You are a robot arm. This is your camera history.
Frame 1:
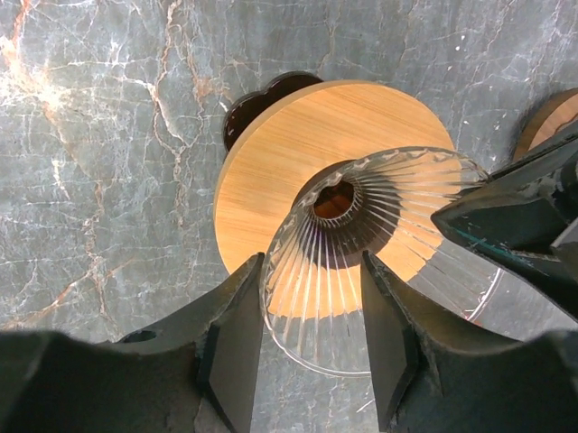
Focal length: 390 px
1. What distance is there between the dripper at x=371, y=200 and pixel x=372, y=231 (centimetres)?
1.6
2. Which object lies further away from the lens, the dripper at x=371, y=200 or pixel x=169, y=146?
pixel x=169, y=146
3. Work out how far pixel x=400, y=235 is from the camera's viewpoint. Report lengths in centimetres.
19.5
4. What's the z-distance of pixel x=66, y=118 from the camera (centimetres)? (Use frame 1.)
22.0
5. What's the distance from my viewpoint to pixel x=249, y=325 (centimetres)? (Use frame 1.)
10.3
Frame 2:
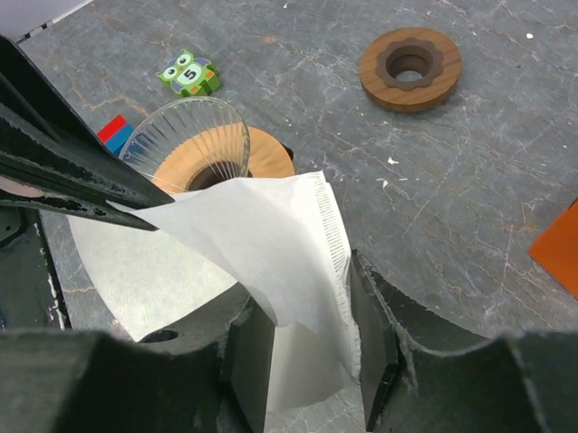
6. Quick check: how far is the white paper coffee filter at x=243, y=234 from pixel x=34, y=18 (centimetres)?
67.0
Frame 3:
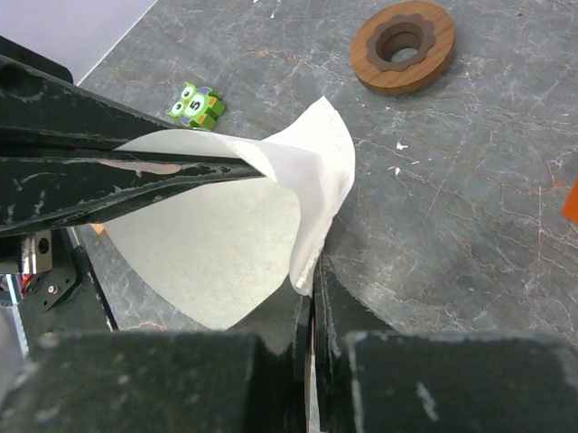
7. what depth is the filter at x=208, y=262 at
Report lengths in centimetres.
16.0
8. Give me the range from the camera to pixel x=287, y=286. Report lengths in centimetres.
10.6
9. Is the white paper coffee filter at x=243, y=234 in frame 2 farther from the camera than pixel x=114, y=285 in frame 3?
no
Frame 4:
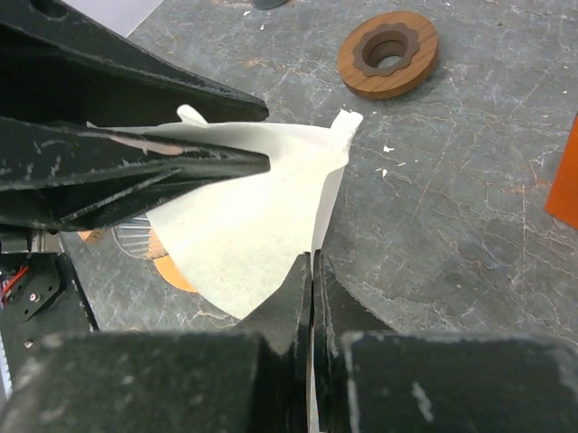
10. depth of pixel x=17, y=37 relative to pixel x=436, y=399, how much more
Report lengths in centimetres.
8.3
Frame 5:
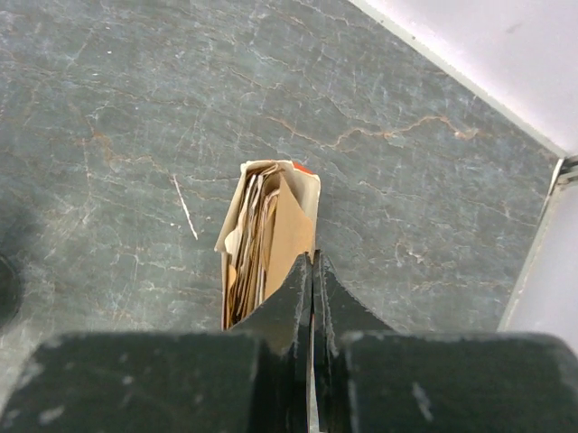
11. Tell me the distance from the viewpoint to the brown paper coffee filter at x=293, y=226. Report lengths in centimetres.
28.1
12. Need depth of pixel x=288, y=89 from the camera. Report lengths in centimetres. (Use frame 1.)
23.8
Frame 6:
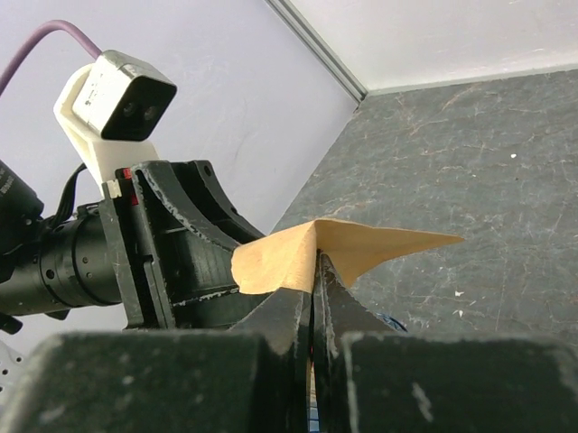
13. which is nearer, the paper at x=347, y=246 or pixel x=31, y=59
paper at x=347, y=246
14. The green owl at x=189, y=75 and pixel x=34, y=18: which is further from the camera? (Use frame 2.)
pixel x=34, y=18
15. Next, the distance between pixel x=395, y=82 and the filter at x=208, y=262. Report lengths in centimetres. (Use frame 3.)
27.2
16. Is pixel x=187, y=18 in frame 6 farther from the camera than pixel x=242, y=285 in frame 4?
yes
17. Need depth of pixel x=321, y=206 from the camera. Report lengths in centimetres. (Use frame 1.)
19.7
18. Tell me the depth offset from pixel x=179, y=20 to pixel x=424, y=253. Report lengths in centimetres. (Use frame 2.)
-20.5
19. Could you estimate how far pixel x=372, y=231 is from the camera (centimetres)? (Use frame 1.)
19.7
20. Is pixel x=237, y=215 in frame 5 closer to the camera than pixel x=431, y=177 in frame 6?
yes
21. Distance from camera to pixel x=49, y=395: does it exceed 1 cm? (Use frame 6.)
yes
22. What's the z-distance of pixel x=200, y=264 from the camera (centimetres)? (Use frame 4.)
17.4
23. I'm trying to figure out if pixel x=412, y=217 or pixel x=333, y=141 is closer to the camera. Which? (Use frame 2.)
pixel x=412, y=217
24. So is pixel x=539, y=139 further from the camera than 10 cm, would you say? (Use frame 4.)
yes
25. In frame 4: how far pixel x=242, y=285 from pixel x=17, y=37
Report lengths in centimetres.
11.3
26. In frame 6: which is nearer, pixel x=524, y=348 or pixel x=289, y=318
pixel x=524, y=348
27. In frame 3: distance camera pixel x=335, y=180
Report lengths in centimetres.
15.2
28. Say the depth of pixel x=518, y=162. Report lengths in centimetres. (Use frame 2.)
34.0
